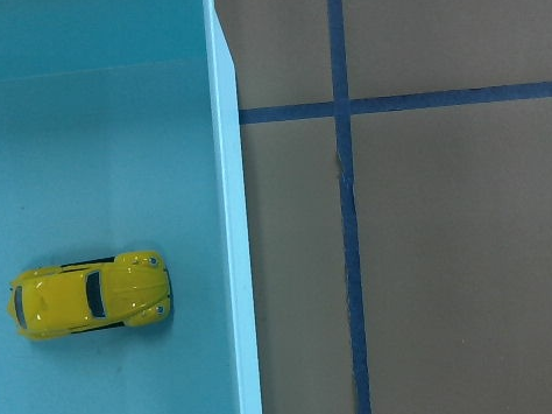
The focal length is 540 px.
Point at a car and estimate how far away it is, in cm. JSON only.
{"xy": [119, 290], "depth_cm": 34.7}
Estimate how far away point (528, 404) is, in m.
0.35
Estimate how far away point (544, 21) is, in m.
0.36
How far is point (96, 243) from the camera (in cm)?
37.5
